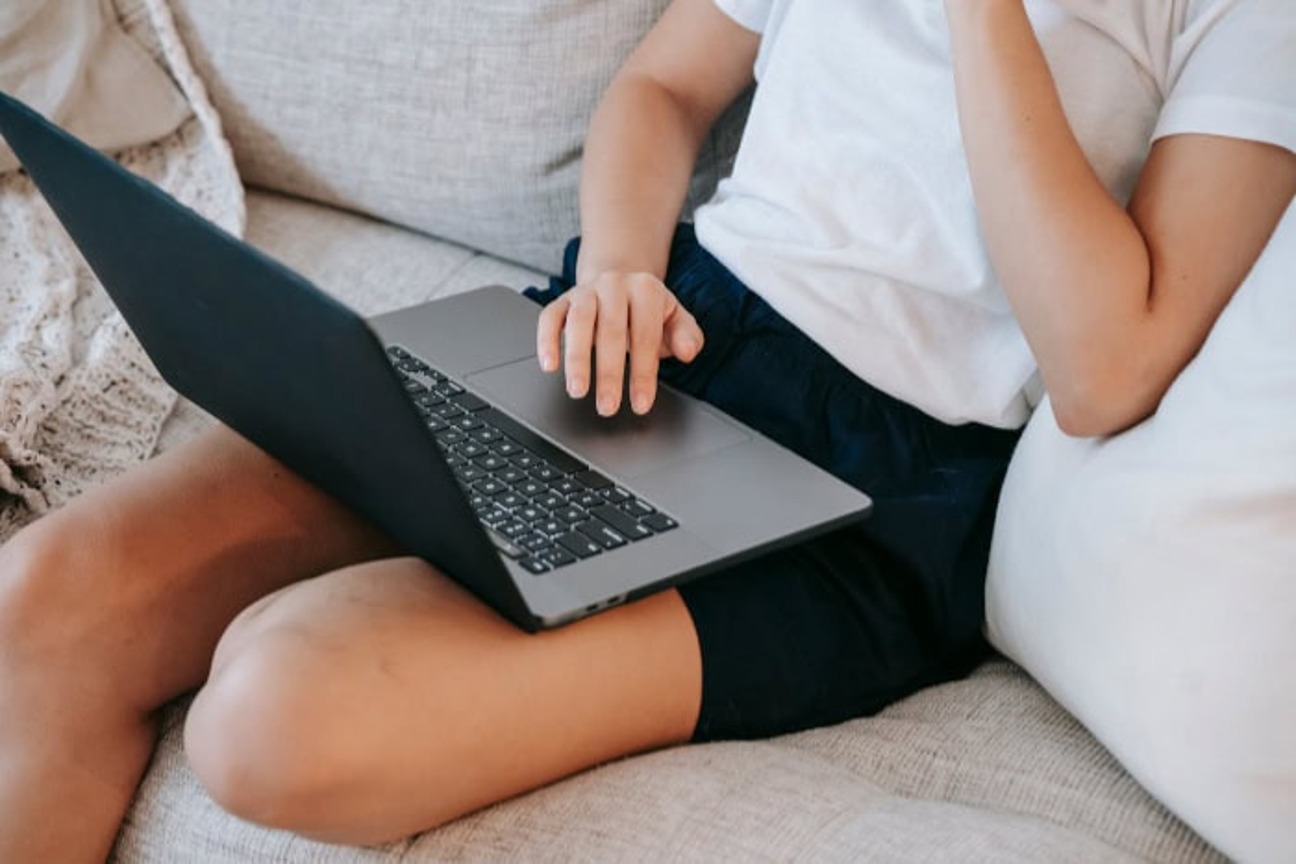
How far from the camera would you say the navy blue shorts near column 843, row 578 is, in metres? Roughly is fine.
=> 1.60m.
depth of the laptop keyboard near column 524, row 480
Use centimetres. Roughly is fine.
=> 157cm.
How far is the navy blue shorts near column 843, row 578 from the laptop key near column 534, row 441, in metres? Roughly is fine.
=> 0.21m.
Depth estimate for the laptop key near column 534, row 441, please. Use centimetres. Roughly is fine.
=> 161cm.
